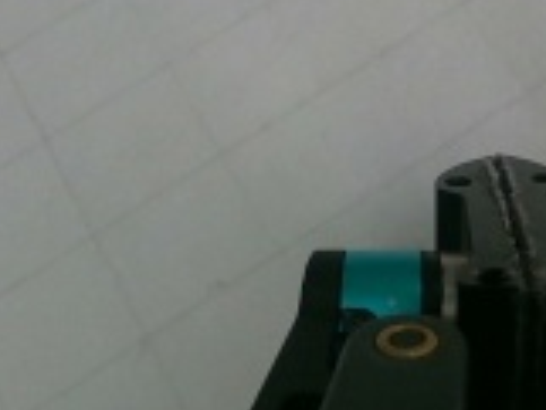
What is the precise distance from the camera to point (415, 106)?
0.383ft

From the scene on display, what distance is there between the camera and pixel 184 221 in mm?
122

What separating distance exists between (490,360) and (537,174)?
0.03 metres

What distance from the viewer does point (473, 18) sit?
11.8 cm

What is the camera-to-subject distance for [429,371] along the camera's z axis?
0.06 m

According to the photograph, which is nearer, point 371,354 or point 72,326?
point 371,354

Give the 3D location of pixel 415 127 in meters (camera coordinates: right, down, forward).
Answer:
(0.023, -0.012, 0.116)

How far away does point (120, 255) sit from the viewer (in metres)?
0.12

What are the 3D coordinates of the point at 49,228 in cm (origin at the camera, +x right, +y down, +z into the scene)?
(-3.5, 0.4, 12.8)

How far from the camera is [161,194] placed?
124 millimetres

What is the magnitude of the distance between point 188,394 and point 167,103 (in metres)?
0.05

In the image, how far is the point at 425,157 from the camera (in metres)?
0.11

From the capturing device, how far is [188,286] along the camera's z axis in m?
0.12

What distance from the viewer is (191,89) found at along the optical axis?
12.8 cm

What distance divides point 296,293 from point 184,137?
1.29 inches

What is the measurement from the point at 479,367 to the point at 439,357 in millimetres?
11

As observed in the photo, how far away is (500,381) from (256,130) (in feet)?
0.21

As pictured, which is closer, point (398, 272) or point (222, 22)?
point (398, 272)

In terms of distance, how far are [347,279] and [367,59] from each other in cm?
5.1

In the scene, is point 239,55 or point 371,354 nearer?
point 371,354

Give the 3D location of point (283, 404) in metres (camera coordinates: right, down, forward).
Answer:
(0.001, 0.019, 0.072)
